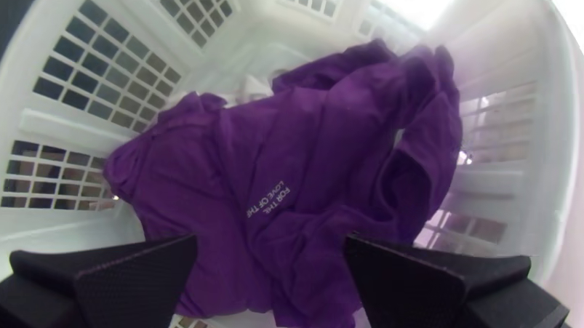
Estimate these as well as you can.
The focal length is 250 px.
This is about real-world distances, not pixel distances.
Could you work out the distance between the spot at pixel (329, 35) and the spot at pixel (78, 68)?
31.9 cm
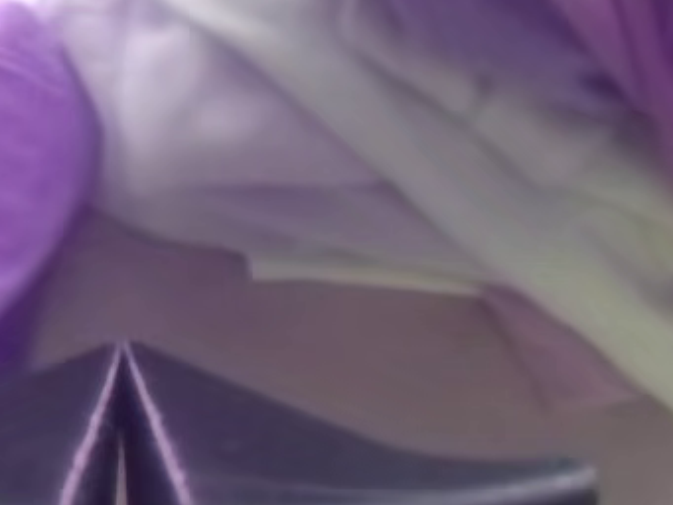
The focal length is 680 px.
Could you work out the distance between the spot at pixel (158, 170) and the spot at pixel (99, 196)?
6.6 cm
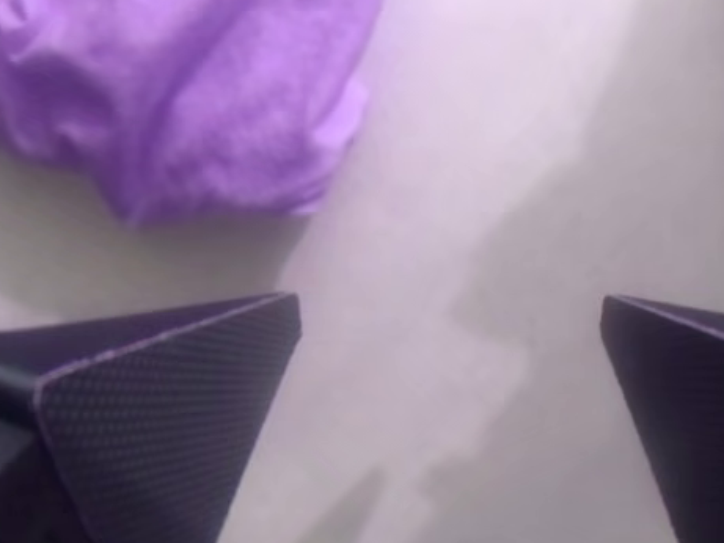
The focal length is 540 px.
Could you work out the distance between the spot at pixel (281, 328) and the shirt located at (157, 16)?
8.3 cm
